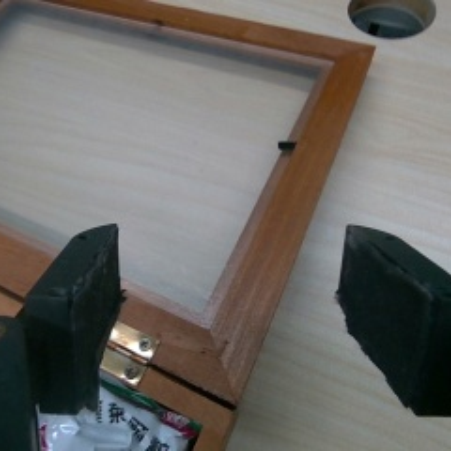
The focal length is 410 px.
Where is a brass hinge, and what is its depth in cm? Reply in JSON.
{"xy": [132, 344], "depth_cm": 13.3}
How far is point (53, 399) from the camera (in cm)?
6.9
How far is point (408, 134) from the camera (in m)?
0.210
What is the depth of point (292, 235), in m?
0.155
